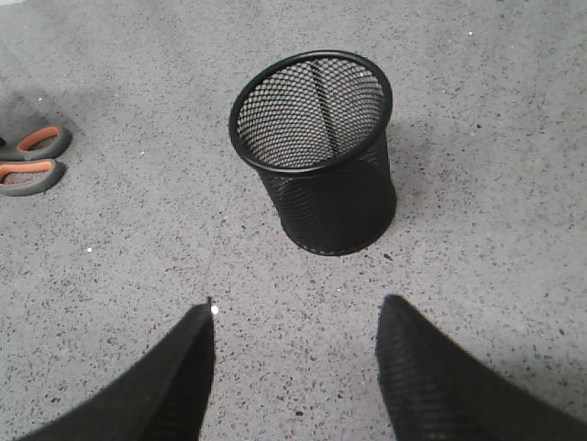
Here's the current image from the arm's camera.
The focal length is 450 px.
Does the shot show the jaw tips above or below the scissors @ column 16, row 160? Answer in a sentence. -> In the shot, the jaw tips are below the scissors @ column 16, row 160.
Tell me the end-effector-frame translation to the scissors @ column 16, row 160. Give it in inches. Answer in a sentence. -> The gripper should go 10.2 inches to the left, 1.3 inches down and 12.6 inches forward.
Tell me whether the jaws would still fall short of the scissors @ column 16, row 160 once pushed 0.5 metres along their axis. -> No.
